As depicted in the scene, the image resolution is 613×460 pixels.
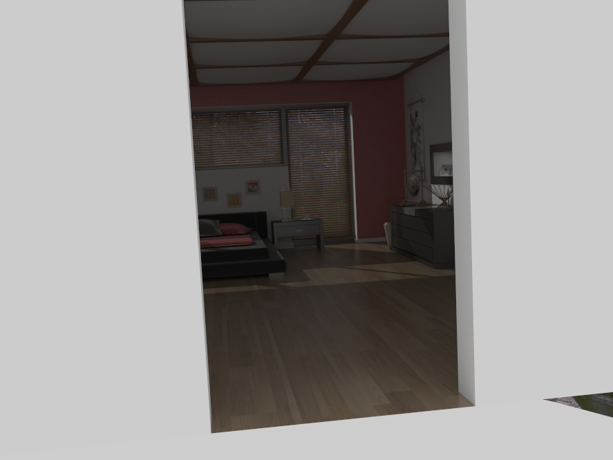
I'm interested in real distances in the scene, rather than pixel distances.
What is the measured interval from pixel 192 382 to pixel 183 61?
1344mm

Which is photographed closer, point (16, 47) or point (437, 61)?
point (16, 47)

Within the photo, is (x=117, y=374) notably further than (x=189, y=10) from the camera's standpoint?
No

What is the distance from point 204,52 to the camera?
6222 mm

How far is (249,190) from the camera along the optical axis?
29.0 ft

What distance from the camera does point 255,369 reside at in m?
3.48

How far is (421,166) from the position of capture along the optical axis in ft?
27.9

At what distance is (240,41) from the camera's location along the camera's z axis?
5.79m

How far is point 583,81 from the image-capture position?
9.01ft

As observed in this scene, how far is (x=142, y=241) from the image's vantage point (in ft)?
8.32

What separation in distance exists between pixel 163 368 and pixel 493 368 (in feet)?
4.85

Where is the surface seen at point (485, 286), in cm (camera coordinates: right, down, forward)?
(81, 25, 277)

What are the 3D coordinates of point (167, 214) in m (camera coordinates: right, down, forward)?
(-0.58, -0.06, 2.54)

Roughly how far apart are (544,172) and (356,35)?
11.7 ft

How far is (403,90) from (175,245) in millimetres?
7205

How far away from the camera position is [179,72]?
2.50 meters

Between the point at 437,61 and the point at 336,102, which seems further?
the point at 336,102

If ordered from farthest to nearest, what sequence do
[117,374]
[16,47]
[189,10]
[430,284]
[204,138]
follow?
[204,138], [430,284], [189,10], [117,374], [16,47]

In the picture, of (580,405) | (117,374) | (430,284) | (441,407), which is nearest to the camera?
(117,374)

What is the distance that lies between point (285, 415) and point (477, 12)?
1973 millimetres

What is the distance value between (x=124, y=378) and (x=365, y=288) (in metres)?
3.41

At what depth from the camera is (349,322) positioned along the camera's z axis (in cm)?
445

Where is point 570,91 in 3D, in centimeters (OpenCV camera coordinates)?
(117, -61, 274)
